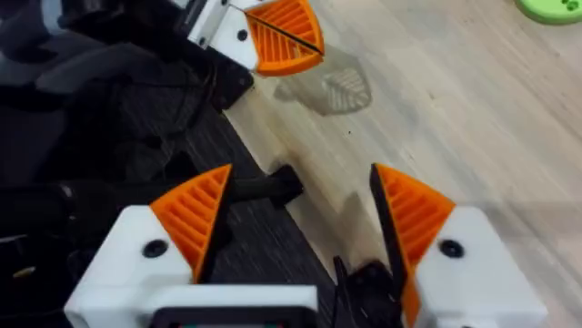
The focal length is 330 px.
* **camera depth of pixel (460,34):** 387 millimetres
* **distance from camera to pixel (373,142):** 421 millimetres
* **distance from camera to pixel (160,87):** 1589 millimetres
